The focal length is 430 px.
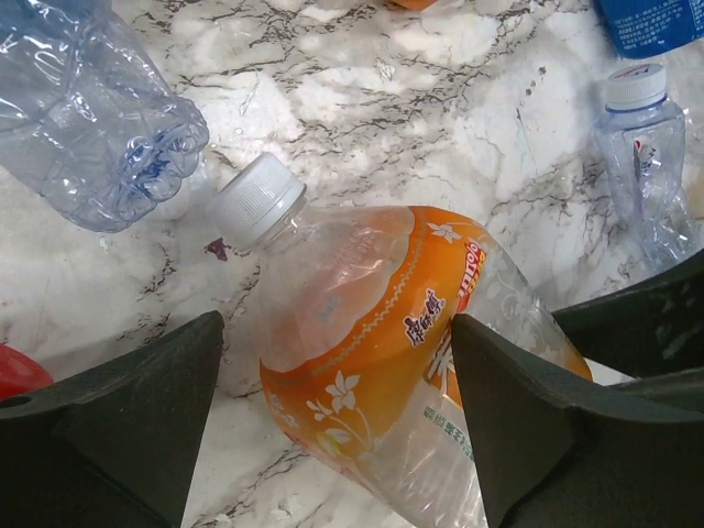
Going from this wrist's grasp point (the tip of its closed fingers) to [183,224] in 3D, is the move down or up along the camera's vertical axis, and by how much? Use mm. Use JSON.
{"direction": "up", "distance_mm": 35}

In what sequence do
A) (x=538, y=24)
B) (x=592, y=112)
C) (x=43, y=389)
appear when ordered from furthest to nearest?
(x=592, y=112) → (x=538, y=24) → (x=43, y=389)

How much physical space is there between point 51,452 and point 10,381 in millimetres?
55

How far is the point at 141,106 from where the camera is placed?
100 millimetres

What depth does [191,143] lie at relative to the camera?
117mm

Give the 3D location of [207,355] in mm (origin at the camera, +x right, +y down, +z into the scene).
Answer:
(-46, 27, 134)

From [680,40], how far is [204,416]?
337mm

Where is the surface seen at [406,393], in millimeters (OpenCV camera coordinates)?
(16, 38, 134)

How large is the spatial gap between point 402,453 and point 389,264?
0.197 feet

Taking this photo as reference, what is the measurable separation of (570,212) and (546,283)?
0.05 metres

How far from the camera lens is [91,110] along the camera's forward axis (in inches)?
3.65

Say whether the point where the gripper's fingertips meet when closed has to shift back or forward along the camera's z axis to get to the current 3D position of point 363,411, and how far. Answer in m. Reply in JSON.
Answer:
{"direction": "back", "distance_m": 0.020}

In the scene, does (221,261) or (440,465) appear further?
(221,261)

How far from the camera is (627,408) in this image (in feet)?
0.22

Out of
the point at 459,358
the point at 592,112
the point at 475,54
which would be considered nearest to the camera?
the point at 459,358

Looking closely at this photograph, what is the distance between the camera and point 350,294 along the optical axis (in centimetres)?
13.3

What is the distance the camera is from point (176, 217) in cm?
15.9

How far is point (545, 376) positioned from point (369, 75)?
0.525 feet

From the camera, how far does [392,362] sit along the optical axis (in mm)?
130

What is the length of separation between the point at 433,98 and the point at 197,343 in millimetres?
168

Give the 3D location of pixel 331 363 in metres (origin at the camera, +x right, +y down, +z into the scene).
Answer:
(-0.007, 0.028, 0.128)

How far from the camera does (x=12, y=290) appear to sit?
0.14m

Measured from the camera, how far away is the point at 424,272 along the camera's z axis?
138 millimetres

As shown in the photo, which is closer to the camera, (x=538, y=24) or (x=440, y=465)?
(x=440, y=465)

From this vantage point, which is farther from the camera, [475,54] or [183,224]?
[475,54]

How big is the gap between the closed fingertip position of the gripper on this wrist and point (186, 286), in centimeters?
6.0

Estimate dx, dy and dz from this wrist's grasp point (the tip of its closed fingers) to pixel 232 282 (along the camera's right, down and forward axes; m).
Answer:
(-0.043, -0.014, 0.024)
